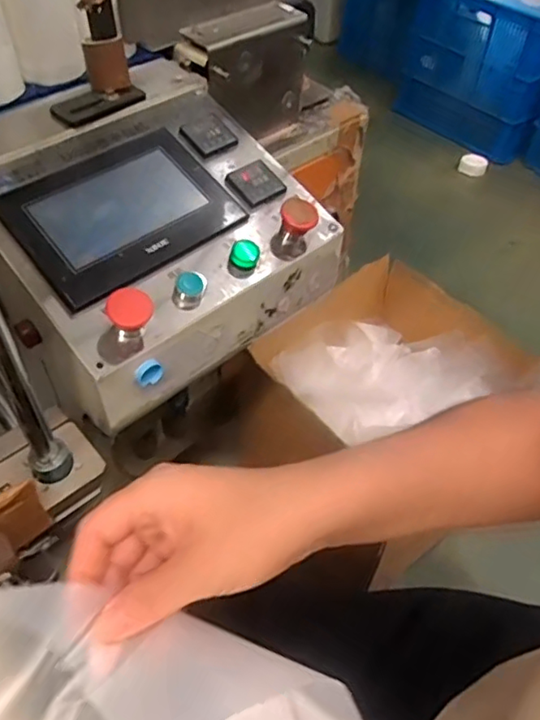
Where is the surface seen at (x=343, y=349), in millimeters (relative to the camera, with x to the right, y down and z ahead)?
(136, -20, 1091)

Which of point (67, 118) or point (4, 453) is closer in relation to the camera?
point (4, 453)

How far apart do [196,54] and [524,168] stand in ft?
5.930

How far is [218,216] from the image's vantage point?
1.937ft

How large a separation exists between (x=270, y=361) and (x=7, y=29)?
0.643 meters

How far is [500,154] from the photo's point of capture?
7.310 ft

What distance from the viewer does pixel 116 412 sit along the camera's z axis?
532 mm

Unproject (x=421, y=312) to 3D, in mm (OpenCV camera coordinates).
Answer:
(289, -92, 1129)

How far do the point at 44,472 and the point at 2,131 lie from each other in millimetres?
397

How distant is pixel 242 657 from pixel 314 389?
772 mm

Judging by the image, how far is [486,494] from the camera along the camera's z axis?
339 millimetres

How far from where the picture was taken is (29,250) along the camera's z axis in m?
0.522

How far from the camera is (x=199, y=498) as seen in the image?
279 mm

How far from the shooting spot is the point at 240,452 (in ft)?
3.713

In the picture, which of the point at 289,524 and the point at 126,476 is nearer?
the point at 289,524

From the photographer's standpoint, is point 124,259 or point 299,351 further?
point 299,351

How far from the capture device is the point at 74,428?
1.704ft

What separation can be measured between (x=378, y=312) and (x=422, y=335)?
97 millimetres

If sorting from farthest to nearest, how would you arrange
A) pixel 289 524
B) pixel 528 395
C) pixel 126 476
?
pixel 126 476, pixel 528 395, pixel 289 524

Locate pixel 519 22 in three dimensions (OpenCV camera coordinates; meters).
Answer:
(0.832, -1.128, 1.930)

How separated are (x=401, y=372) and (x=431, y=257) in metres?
1.168

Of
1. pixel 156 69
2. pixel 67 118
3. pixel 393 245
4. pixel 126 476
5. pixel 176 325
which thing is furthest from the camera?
pixel 393 245

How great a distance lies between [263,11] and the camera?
0.768 metres
